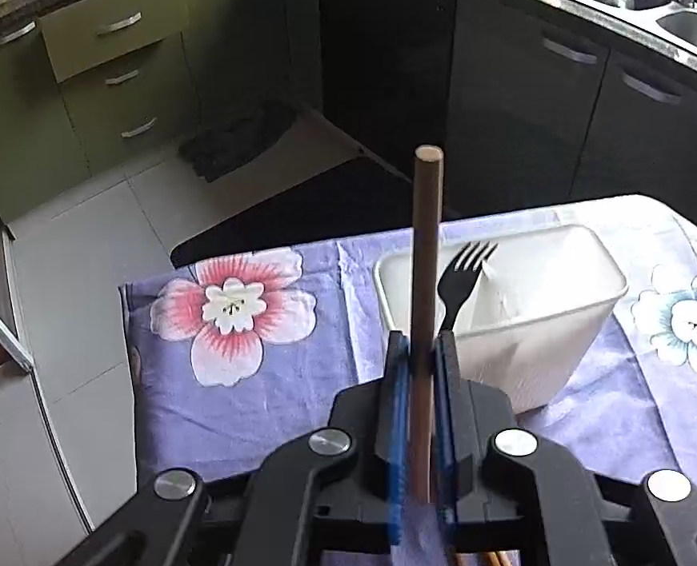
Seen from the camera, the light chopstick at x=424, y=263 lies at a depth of 117 mm.
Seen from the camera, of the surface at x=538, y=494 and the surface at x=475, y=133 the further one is the surface at x=475, y=133.
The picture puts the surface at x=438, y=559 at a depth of 308 mm.
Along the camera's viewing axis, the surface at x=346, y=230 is 1521 mm out.
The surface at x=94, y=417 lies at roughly 1158 mm from the camera.
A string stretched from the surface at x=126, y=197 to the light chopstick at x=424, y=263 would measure 1822 mm.
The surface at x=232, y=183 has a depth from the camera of 1717 mm.
